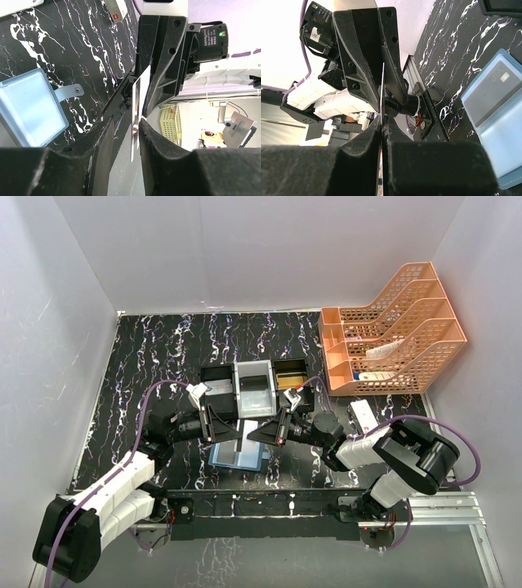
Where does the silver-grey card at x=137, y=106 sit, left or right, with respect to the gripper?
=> right
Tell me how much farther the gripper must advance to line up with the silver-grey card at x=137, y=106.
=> 0.8 centimetres
